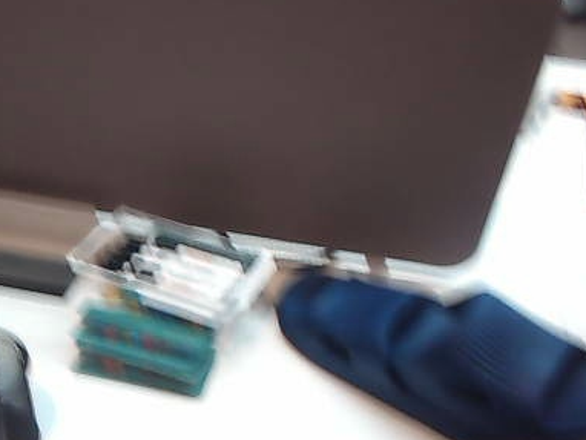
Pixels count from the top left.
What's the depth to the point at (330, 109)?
about 69.0 centimetres

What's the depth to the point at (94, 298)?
about 73.2 centimetres

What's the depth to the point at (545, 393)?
about 57.0 centimetres

